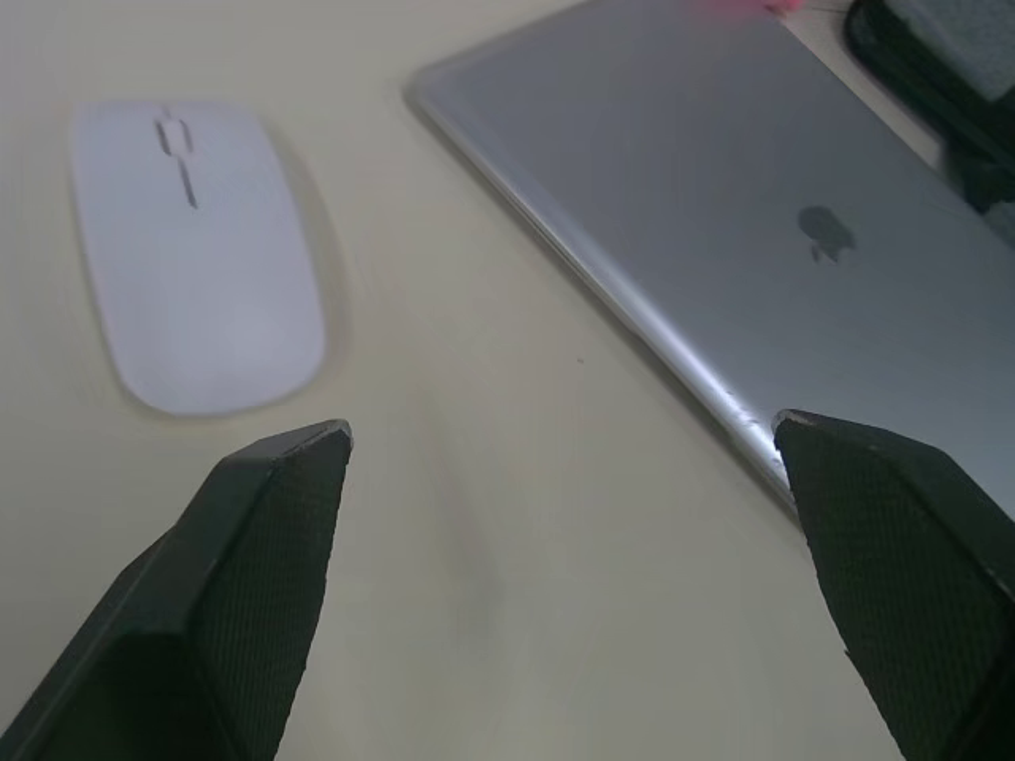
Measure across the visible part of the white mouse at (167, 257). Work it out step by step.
True span ≈ 6.3 cm
Edge pixels: (91, 275), (300, 227)
Span in pixels = √((300 − 91)² + (275 − 227)²) = 214 px
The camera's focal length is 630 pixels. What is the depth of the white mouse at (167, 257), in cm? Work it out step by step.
Distance = focal length × true span / span in pixels = 630 × 6.3 / 214 = 18.5 cm
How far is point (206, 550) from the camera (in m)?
0.061
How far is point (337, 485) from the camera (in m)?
0.095
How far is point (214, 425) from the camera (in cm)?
17.2
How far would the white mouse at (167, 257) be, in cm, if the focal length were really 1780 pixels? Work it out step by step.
Distance = focal length × true span / span in pixels = 1780 × 6.3 / 214 = 52.4 cm
